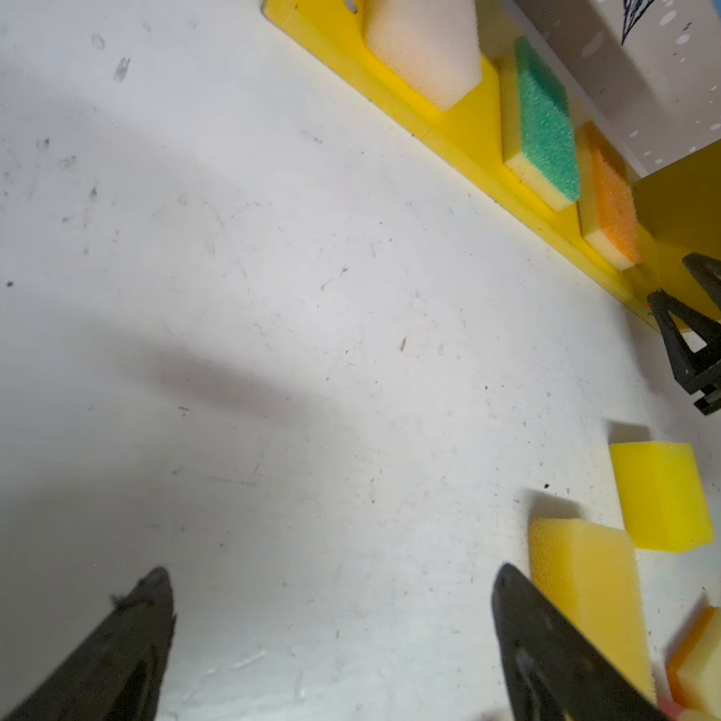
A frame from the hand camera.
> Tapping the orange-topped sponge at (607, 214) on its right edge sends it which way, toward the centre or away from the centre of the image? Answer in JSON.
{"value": "toward the centre"}
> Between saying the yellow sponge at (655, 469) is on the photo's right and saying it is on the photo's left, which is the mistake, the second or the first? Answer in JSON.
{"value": "the second"}
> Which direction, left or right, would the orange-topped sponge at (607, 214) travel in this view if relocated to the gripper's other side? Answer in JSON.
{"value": "left"}
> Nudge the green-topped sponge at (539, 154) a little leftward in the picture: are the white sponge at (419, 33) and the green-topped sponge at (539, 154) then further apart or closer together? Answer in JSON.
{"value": "closer together"}
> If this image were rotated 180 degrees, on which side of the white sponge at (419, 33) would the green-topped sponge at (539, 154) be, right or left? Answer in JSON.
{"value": "left"}
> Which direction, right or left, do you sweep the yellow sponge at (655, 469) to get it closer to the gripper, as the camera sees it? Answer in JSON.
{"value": "left"}
